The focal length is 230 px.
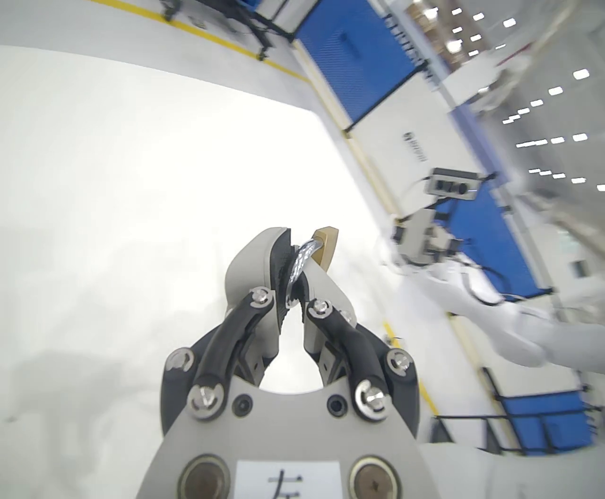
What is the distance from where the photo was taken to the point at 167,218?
0.853 ft

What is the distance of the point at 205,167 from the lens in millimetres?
325

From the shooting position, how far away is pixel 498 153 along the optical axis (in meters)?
2.880

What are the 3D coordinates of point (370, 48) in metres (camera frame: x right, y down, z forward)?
(0.898, -2.368, 2.514)

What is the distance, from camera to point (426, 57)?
232.0cm

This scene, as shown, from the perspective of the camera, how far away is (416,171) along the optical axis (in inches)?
113.04

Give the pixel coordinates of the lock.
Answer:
[328, 245]

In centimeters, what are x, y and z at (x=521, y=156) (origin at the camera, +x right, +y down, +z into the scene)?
(304.9, -127.1, 281.2)

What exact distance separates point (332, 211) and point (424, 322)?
2.763 metres

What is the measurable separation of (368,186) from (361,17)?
6.314 ft

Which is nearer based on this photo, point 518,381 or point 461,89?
point 461,89

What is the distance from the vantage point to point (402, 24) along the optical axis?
2262 mm

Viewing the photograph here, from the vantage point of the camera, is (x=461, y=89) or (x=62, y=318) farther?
(x=461, y=89)

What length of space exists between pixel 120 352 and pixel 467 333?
175.75 inches

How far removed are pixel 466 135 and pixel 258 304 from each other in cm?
336.7

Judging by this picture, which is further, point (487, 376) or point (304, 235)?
point (487, 376)

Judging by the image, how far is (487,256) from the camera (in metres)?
2.834

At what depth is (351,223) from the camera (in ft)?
1.949
